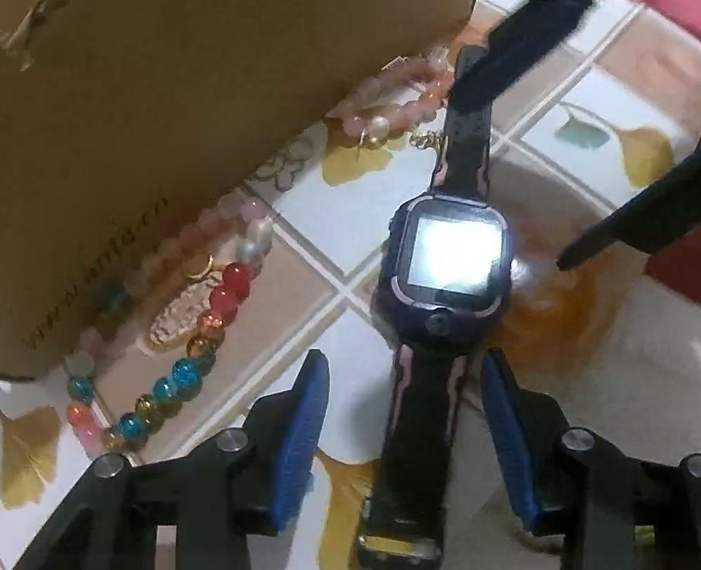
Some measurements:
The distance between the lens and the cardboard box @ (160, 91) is 11.3 centimeters.
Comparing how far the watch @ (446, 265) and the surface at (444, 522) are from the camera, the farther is the watch @ (446, 265).
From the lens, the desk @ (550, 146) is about 16.8 centimeters away.
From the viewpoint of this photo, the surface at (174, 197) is 14.6 centimeters away.
